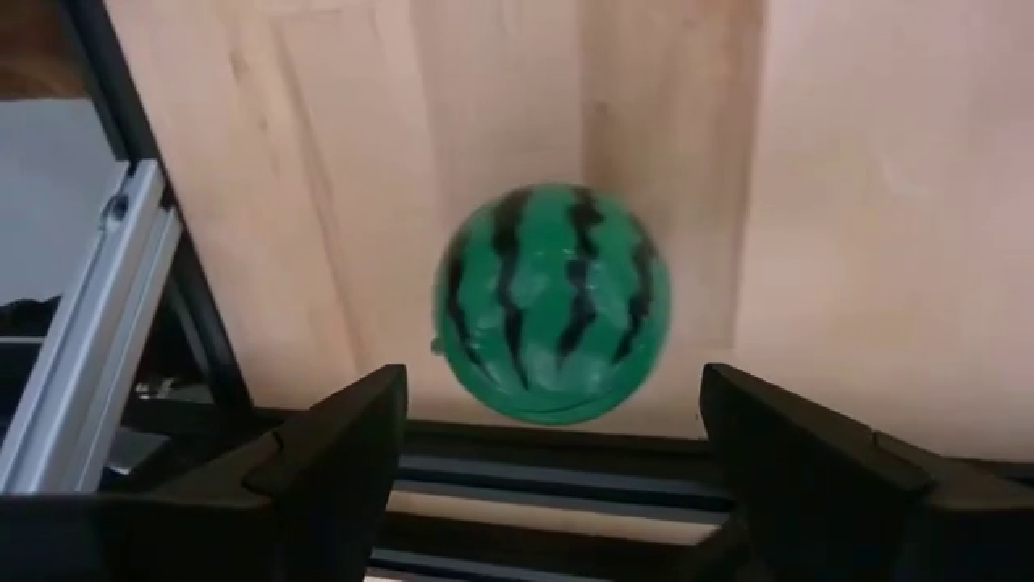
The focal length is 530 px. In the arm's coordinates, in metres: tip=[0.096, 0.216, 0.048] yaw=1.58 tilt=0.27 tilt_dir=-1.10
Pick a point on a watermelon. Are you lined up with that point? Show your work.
Watermelon: at (551, 304)
Going straight down, the gripper lands at: (562, 384)
Error right in the image ≈ -0.003 m
Error up in the image ≈ 0.016 m
Image right, in the arm's axes = (cos(yaw), sin(yaw)) = (cos(1.58), sin(1.58)) = (-0.009, 1.000)
Image up, in the arm's axes = (-sin(yaw), cos(yaw)) = (-1.000, -0.009)
Move = error right × image right + error up × image up = -0.003 × (-0.009, 1.000) + 0.016 × (-1.000, -0.009) = (-0.016, -0.003) m
New position = tip + move = (0.096, 0.216) + (-0.016, -0.003) = (0.080, 0.213) m
Distance to move = √((-0.016)² + (-0.003)²) = 0.016 m
Lined up (within 0.02 m)? 0.016 < 0.02, so yes
